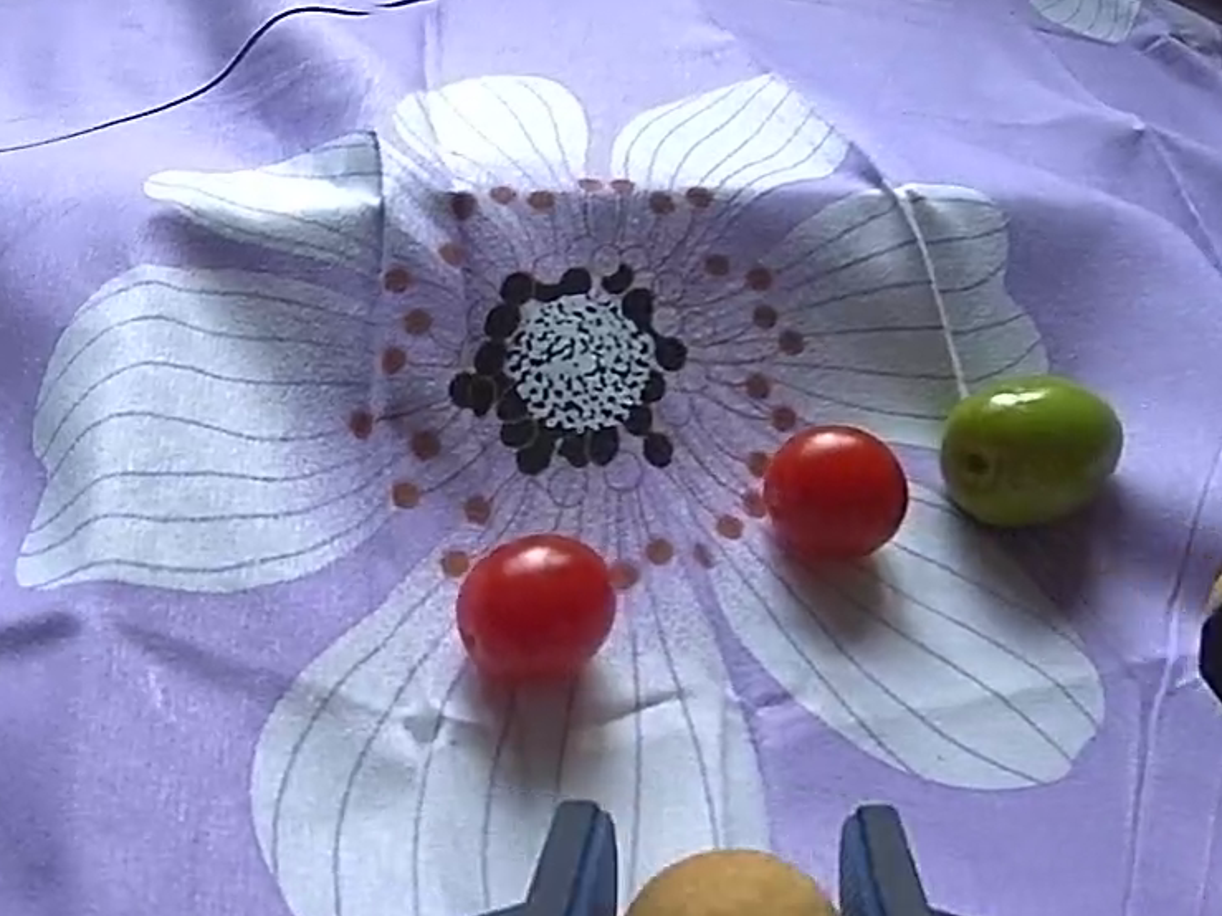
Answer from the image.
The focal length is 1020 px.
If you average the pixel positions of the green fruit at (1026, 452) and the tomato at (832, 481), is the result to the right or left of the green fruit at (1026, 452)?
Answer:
left
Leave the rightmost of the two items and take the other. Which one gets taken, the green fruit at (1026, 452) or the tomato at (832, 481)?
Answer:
the tomato
